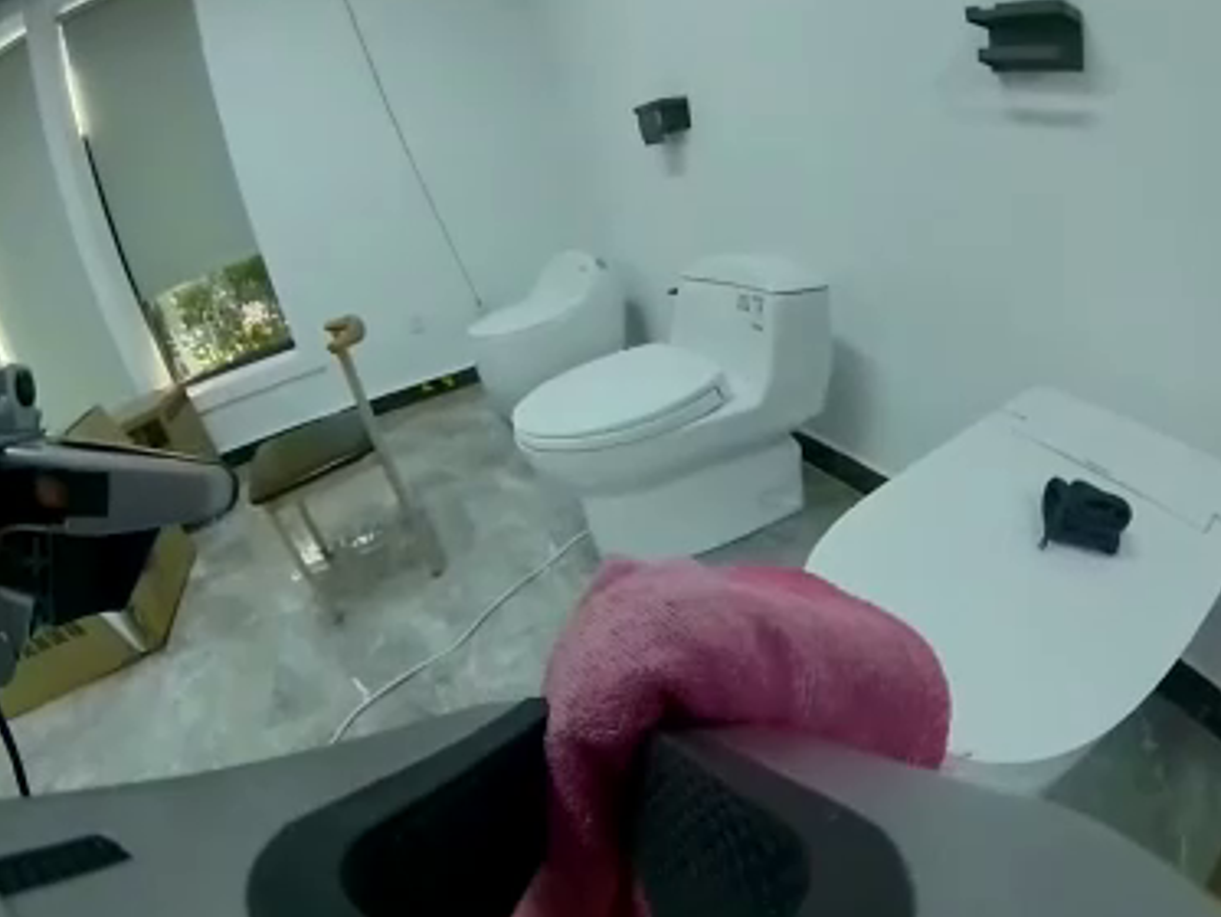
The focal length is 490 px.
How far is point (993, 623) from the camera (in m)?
0.370
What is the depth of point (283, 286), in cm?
208.5
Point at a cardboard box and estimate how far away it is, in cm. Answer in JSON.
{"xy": [152, 607], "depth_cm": 120.3}
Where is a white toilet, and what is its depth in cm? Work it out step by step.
Pixel: (567, 322)
Edges: (479, 369), (616, 286)
Apparent span = √((616 - 479)² + (369 - 286)²) = 160 px
Actual span ≈ 64.0 cm
Distance from the camera = focal length × actual span / apparent span = 490 × 64.0 / 160 = 196.0 cm
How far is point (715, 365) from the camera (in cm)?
104.1
